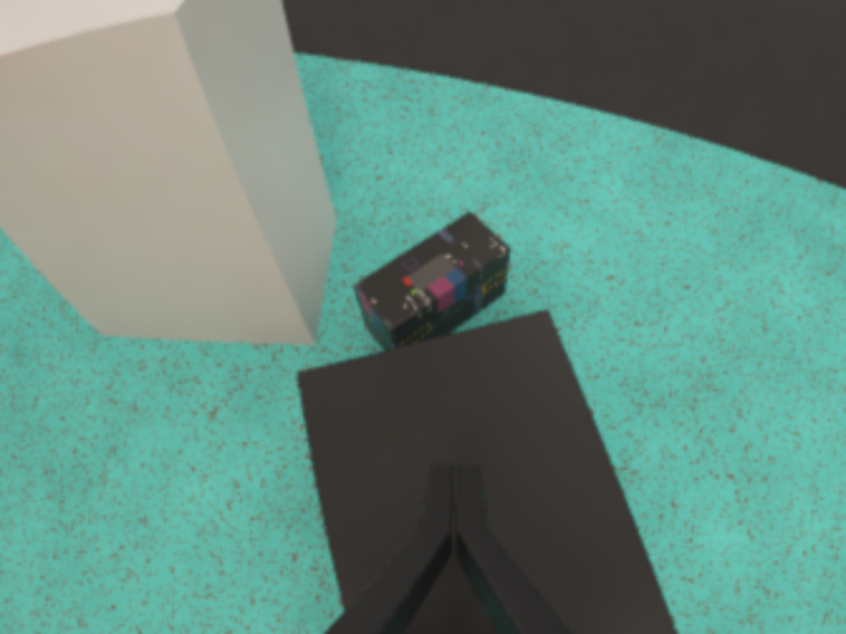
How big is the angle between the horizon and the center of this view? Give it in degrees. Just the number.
60
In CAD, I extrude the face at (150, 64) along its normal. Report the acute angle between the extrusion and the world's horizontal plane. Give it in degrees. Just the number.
0
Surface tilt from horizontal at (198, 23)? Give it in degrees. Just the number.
90
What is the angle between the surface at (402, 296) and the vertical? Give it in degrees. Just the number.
90
